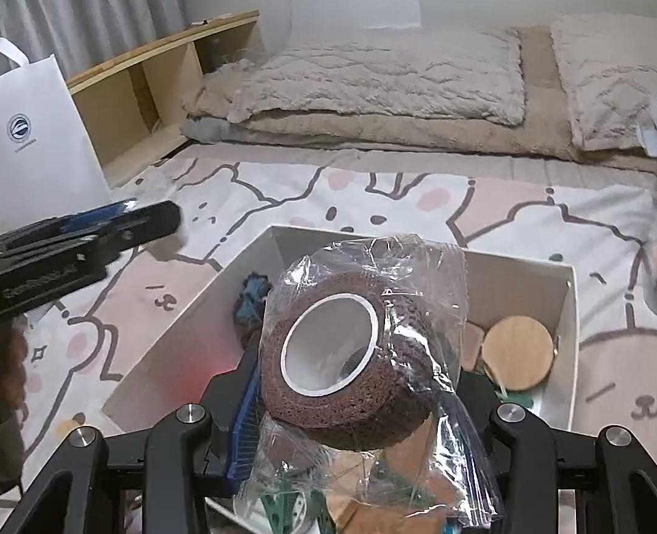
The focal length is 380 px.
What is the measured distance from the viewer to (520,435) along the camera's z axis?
0.218ft

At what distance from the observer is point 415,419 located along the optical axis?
86 millimetres

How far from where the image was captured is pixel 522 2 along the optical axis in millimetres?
744

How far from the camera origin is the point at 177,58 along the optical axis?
934 mm

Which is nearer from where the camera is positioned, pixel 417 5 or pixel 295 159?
pixel 295 159

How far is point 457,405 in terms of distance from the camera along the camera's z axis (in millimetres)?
80

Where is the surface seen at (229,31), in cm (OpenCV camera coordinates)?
(-37.3, -84.7, 115.6)

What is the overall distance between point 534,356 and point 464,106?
21.36 inches

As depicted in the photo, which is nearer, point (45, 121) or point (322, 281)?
point (322, 281)

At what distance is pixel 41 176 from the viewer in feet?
1.498

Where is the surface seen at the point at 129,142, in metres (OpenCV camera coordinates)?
(-0.652, -0.392, 1.063)

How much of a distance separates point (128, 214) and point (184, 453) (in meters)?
0.148

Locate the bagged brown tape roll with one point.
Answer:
[347, 362]

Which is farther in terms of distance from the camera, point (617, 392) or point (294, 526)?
point (617, 392)

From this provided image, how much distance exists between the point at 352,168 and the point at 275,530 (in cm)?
63.2

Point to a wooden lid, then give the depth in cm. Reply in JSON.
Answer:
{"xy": [520, 350], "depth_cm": 30.1}

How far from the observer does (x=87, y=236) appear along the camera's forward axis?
14.0 cm

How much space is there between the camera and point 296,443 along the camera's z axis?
0.096m

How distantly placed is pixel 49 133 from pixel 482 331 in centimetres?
66.8
